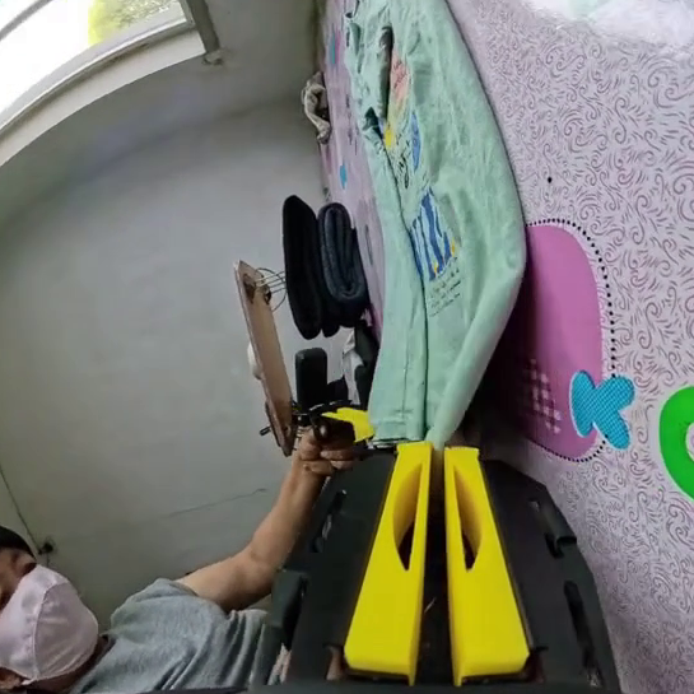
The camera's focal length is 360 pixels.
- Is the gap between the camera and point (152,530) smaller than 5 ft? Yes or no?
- no
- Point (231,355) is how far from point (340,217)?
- About 5.8 ft apart.
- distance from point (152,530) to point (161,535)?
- It's about 0.3 ft.
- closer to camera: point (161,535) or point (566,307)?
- Point (566,307) is closer.
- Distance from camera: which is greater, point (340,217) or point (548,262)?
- Point (340,217) is the more distant one.
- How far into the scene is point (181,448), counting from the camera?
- I'd estimate 9.5 ft.
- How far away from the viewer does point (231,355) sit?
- Estimated at 9.4 ft.
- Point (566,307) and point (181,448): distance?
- About 10.5 ft, straight-line.
